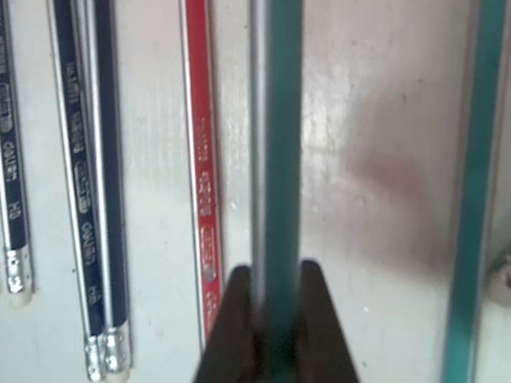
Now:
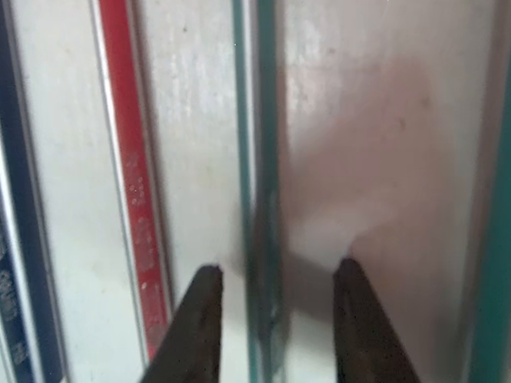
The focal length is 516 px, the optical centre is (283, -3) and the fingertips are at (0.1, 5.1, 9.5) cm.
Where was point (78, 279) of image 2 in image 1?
[146, 233]
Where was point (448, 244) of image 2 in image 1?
[438, 191]
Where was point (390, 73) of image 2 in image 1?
[396, 59]
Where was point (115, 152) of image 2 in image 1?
[186, 122]
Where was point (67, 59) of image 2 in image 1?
[153, 49]
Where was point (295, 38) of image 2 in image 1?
[326, 33]
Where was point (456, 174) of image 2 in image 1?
[444, 135]
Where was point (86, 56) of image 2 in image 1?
[169, 46]
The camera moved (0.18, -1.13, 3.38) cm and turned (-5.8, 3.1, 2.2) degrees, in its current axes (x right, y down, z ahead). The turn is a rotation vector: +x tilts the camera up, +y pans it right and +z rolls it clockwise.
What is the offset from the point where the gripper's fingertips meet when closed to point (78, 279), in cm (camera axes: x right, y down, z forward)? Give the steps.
Match in image 1: (146, 233)
Lens distortion: small
Without the rotation = (146, 233) rotated by (5.8, -3.1, -2.2) degrees = (130, 181)
Parallax in y = 181 - 279 = -98 px
Pixels from centre = 181 - (-3) = 184 px
Depth = (focal length * move down - pixels from centre * move ahead) / parallax = (516 * (-1.13) - 184 * 3.38) / (-98) = (-583.08 - 621.92) / (-98) = -1205 / (-98) = 12.3 cm
Right of the camera ≈ -4.8 cm
Down from the camera ≈ 6.3 cm
From the fingertips = (right, down, depth) - fingertips = (-4.8, 6.3, 12.3) - (0.1, 5.1, 9.5) = (-4.9, 1.2, 2.8) cm
Would the fingertips close on that exact spot? no
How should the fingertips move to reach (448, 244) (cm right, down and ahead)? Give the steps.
Match in image 1: (438, 191)
Lens distortion: small
Without the rotation = (438, 191) rotated by (5.8, -3.1, -2.2) degrees = (410, 126)
Parallax in y = 126 - 244 = -118 px
Pixels from centre = 126 - (-3) = 129 px
Depth = (focal length * move down - pixels from centre * move ahead) / parallax = (516 * (-1.13) - 129 * 3.38) / (-118) = (-583.08 - 436.02) / (-118) = -1019.1 / (-118) = 8.6 cm
Right of the camera ≈ 2.8 cm
Down from the camera ≈ 3.9 cm
From the fingertips = (right, down, depth) - fingertips = (2.8, 3.9, 8.6) - (0.1, 5.1, 9.5) = (2.7, -1.2, -0.9) cm
Would the fingertips close on that exact spot? maybe
